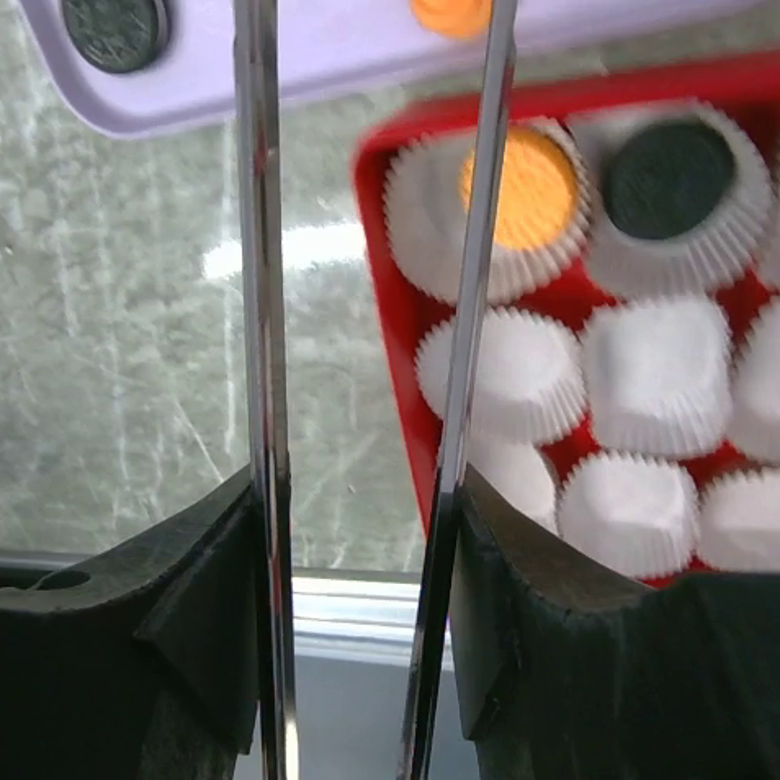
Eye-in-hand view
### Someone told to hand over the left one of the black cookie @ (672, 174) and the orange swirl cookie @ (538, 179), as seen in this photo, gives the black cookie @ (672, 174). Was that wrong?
yes

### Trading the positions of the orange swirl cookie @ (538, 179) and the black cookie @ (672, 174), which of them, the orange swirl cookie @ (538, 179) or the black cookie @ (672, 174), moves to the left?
the black cookie

